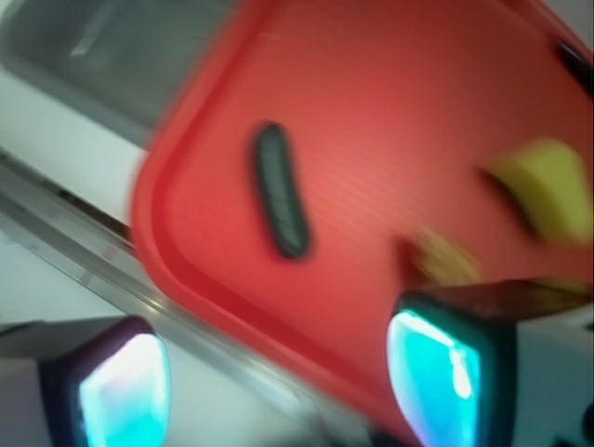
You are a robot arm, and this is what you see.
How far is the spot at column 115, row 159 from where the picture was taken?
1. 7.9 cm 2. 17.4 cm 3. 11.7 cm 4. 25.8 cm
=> 2
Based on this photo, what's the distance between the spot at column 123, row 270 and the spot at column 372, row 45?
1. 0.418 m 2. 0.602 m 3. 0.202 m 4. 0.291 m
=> 3
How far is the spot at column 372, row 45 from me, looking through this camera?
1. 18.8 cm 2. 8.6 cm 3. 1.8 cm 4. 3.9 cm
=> 1
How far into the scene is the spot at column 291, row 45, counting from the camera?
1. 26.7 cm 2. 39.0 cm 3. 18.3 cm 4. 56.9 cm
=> 3
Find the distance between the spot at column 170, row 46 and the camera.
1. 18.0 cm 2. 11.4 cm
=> 1
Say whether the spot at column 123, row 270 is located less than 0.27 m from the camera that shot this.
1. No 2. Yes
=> 2
